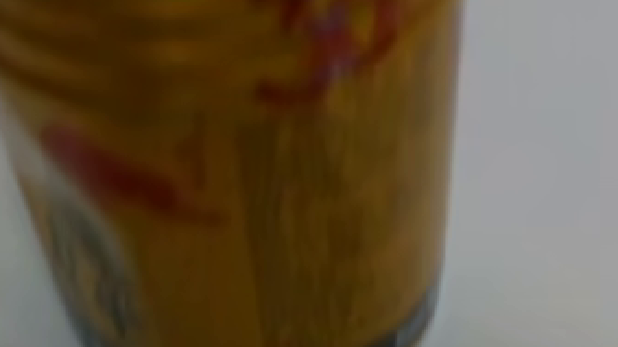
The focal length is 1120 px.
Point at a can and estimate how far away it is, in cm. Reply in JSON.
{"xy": [214, 56], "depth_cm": 11.3}
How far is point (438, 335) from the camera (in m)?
0.185
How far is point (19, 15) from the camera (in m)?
0.116
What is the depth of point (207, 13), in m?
0.110
